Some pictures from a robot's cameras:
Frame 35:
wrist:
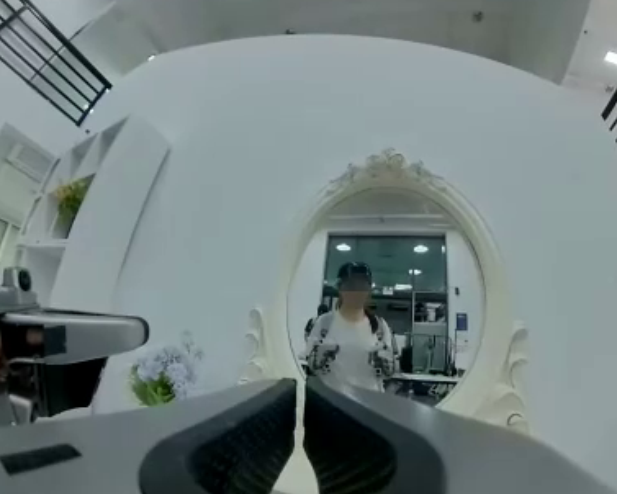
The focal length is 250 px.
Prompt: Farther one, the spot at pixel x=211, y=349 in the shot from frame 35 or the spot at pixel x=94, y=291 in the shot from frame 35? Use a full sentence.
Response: Of the spot at pixel x=211, y=349 in the shot from frame 35 and the spot at pixel x=94, y=291 in the shot from frame 35, the one with the larger depth is the spot at pixel x=94, y=291 in the shot from frame 35.

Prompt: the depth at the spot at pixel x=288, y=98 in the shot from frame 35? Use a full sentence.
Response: In camera coordinates, the spot at pixel x=288, y=98 in the shot from frame 35 has a depth of 90.8 cm.

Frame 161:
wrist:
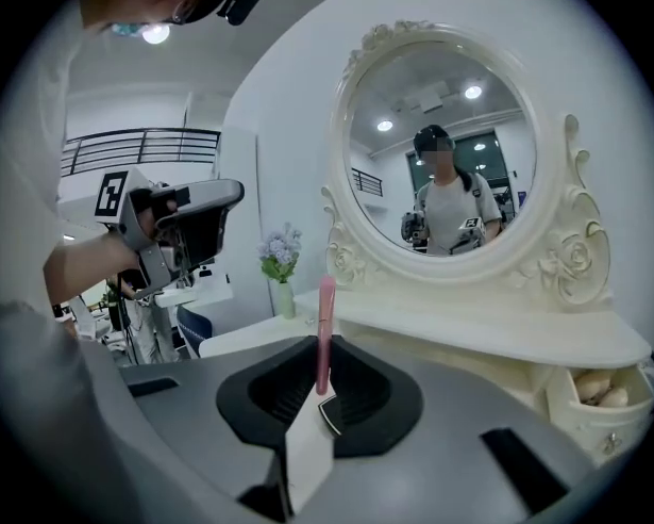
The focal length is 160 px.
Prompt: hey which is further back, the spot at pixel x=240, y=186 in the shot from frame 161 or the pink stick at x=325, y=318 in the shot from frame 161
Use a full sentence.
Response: Of the two, the spot at pixel x=240, y=186 in the shot from frame 161 and the pink stick at x=325, y=318 in the shot from frame 161, the farther is the spot at pixel x=240, y=186 in the shot from frame 161.

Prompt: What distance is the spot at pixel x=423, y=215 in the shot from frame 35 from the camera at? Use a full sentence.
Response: The camera's distance to the spot at pixel x=423, y=215 in the shot from frame 35 comes out to 59.4 cm.

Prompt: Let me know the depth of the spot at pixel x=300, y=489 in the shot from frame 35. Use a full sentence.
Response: The camera depth at the spot at pixel x=300, y=489 in the shot from frame 35 is 31.5 cm.

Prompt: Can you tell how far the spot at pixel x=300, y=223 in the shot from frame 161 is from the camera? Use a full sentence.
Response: The distance between the lens and the spot at pixel x=300, y=223 in the shot from frame 161 is 63.7 cm.

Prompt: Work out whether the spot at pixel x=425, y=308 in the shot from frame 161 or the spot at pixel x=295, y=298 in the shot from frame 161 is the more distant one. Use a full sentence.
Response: Comparing the spot at pixel x=295, y=298 in the shot from frame 161 and the spot at pixel x=425, y=308 in the shot from frame 161, the more distant object is the spot at pixel x=295, y=298 in the shot from frame 161.

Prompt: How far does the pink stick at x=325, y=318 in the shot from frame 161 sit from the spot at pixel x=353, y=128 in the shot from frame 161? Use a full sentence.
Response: distance from the spot at pixel x=353, y=128 in the shot from frame 161 to the pink stick at x=325, y=318 in the shot from frame 161 is roughly 53.2 cm

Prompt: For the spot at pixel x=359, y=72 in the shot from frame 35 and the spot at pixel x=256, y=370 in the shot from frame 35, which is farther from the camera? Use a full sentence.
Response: Between the spot at pixel x=256, y=370 in the shot from frame 35 and the spot at pixel x=359, y=72 in the shot from frame 35, the one that lies farther from the camera is the spot at pixel x=359, y=72 in the shot from frame 35.

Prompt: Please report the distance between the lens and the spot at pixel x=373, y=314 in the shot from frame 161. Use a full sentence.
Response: The spot at pixel x=373, y=314 in the shot from frame 161 lies at roughly 30.6 cm from the camera.

